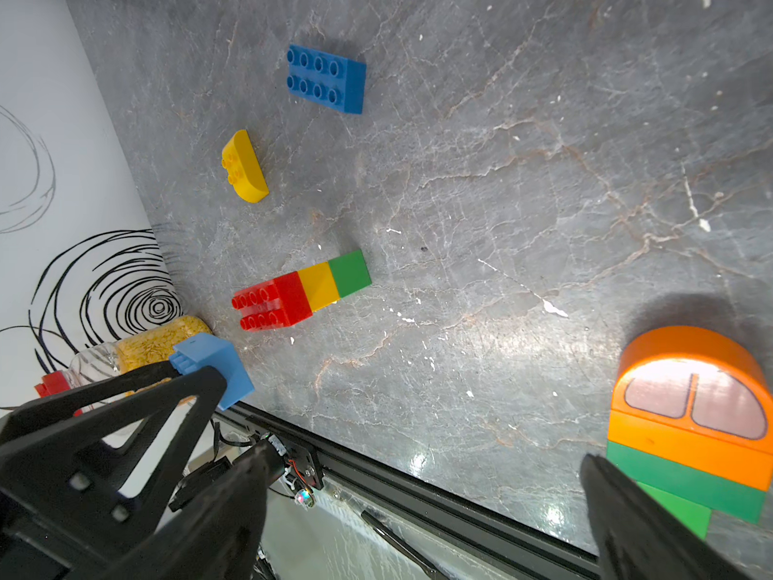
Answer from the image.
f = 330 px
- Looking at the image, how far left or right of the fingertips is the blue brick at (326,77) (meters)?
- From here, 0.074 meters left.
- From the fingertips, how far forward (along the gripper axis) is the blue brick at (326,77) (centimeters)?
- 21.2 centimeters forward.
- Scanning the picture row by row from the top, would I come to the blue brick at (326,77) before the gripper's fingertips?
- Yes.
